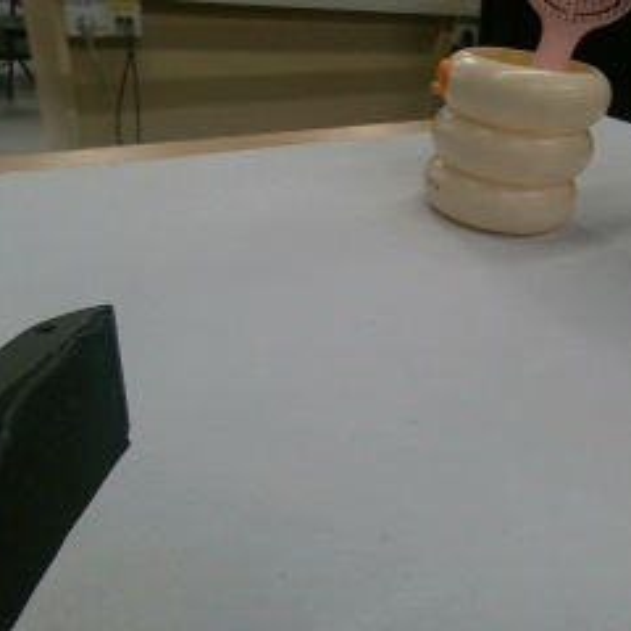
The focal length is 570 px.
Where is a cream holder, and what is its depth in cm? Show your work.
Location: (514, 138)
Endpoints: (489, 230), (532, 70)
Apparent span = √((532 − 489)² + (230 − 70)²) = 166 px
Physical span ≈ 9.5 cm
Depth = focal length × physical span ÷ apparent span = 570 × 9.5 ÷ 166 = 32.6 cm
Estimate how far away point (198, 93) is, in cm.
153.6
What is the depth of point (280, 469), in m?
0.19
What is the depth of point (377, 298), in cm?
28.9
